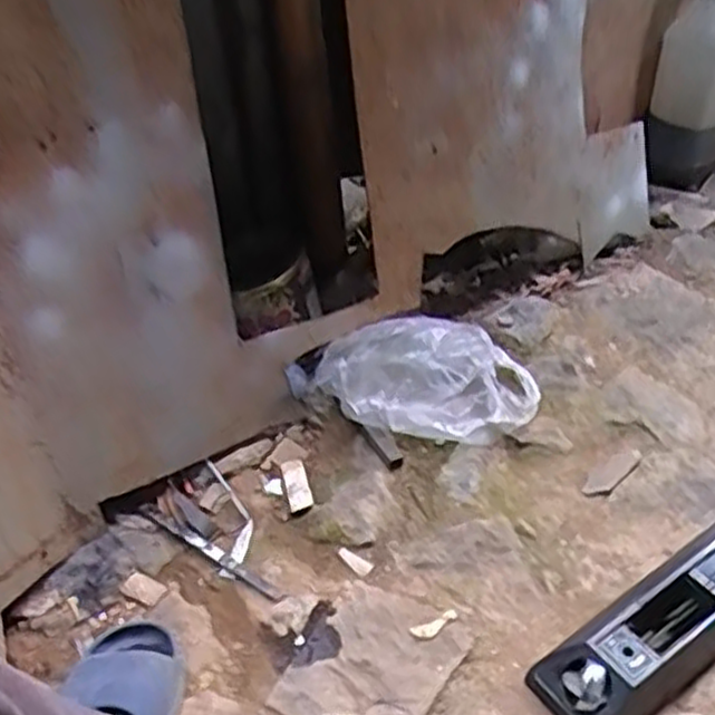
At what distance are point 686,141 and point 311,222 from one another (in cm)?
67.8

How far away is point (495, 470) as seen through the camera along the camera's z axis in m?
1.059

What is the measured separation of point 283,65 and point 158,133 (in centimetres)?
28.2

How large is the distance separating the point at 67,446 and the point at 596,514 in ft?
2.040

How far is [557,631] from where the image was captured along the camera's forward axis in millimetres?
918

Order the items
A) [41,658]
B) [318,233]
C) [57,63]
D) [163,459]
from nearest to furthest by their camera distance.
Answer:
1. [57,63]
2. [41,658]
3. [163,459]
4. [318,233]

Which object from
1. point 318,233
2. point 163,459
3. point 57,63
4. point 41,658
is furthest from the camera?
point 318,233

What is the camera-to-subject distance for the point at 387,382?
3.612 ft

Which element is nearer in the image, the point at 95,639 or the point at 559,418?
the point at 95,639

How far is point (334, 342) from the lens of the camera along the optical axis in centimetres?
114.0

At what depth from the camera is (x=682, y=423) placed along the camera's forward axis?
1098 millimetres

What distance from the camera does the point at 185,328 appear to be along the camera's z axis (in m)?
0.995

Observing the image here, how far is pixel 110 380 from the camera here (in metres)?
0.953

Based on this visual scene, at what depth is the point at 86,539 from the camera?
987 millimetres

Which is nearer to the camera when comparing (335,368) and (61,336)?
(61,336)

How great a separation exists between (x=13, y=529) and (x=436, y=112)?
0.737 metres

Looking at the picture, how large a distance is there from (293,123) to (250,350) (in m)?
0.339

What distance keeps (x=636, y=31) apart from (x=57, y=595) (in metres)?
1.196

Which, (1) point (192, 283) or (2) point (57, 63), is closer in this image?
(2) point (57, 63)

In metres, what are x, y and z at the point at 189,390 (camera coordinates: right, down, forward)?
(-0.206, 0.042, 1.029)

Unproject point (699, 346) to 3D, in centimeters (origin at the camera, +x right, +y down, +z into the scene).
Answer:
(47.6, -1.4, 120.7)

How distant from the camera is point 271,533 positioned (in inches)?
39.63

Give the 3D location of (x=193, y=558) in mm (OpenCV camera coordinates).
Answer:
(-194, 238, 988)
